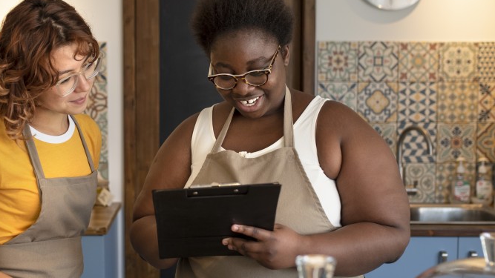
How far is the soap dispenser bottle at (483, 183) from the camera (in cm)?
387.9
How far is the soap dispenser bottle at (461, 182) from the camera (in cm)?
390.0
